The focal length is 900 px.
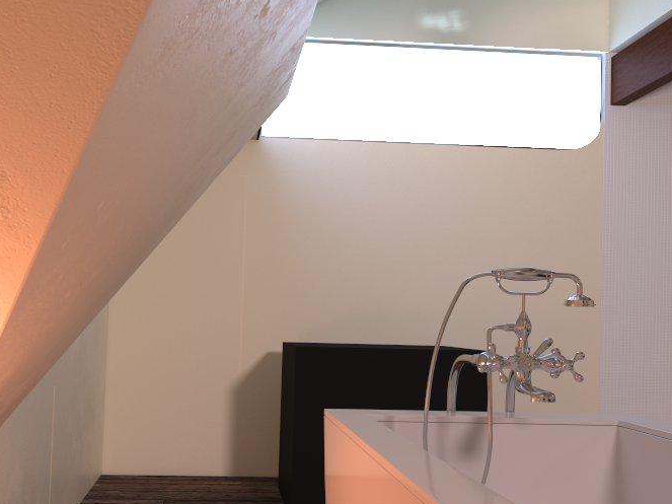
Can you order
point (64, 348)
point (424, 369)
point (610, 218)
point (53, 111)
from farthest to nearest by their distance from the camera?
1. point (610, 218)
2. point (424, 369)
3. point (64, 348)
4. point (53, 111)

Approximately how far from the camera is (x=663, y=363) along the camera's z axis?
533 cm

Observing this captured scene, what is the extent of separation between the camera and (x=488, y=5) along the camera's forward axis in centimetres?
543

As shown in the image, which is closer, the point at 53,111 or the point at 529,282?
the point at 53,111

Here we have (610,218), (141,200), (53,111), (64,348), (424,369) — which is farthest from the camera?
(610,218)

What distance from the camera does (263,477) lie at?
16.3 feet

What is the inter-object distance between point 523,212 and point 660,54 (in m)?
1.10

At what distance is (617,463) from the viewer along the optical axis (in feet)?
7.27

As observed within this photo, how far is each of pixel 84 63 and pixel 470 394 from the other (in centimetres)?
324

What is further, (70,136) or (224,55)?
(224,55)

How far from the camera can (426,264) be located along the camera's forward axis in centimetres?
519

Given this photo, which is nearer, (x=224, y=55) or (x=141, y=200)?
(x=224, y=55)

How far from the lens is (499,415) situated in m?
2.26

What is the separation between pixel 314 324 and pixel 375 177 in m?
0.91

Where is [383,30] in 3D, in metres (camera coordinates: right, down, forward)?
(0.27, -1.29, 5.32)

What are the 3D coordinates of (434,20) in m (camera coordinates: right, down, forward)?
(0.57, -1.35, 5.37)

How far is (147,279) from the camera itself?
4.98 meters

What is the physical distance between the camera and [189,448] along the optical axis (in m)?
4.95

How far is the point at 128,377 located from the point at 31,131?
396cm

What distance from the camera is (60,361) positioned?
136 inches

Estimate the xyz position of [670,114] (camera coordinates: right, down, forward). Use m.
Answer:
(1.98, -0.81, 5.48)

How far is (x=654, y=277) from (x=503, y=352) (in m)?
1.00

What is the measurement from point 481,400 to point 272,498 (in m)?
1.17
